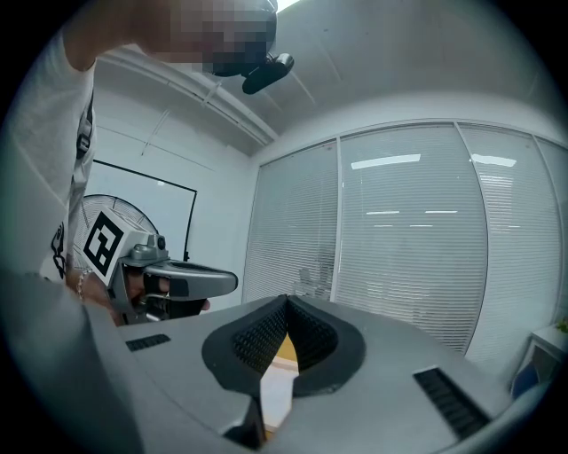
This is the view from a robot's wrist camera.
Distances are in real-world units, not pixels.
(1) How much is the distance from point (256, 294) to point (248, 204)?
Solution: 1.147 m
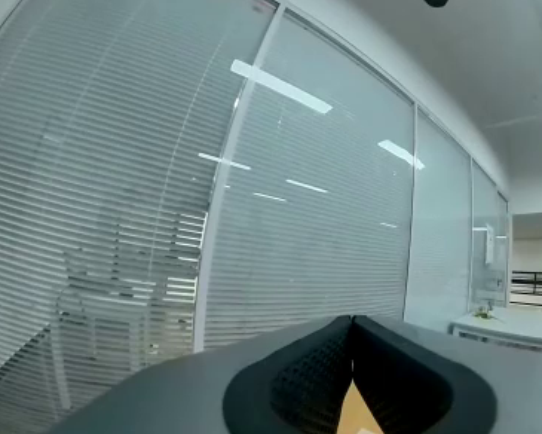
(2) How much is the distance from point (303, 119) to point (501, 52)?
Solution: 2.691 m
